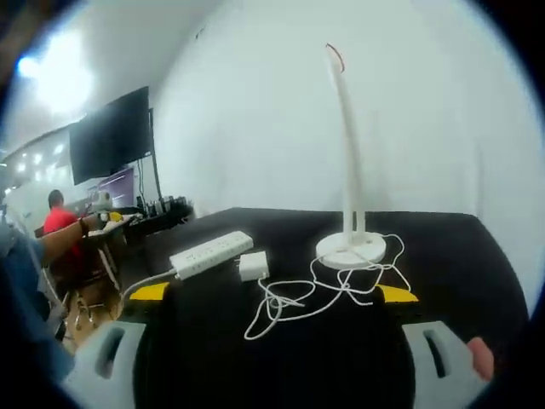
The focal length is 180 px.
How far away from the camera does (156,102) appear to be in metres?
1.882

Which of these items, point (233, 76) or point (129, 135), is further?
point (233, 76)

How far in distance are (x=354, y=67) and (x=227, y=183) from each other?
917mm

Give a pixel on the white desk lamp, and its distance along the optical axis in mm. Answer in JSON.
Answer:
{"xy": [349, 153], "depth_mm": 296}

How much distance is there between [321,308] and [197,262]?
26.4 centimetres

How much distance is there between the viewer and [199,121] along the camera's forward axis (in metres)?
1.152

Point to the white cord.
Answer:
(314, 281)

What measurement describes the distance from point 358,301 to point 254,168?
2.598 feet

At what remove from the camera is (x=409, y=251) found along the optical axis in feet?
0.877

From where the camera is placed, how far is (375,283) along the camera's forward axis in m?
0.219

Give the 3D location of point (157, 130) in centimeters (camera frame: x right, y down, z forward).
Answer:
(-161.0, -104.1, 195.3)

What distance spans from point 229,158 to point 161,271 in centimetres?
78.7

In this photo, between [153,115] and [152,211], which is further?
[153,115]

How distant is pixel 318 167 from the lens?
2.183 feet

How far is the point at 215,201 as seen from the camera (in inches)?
48.31

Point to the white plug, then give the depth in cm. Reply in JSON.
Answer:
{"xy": [253, 266], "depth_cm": 29.9}

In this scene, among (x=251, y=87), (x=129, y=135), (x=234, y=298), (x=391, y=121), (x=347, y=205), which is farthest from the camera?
(x=251, y=87)

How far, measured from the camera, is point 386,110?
0.443m

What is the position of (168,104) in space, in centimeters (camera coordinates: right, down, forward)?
(-121.7, -116.5, 155.8)

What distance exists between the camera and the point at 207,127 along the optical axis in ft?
3.590
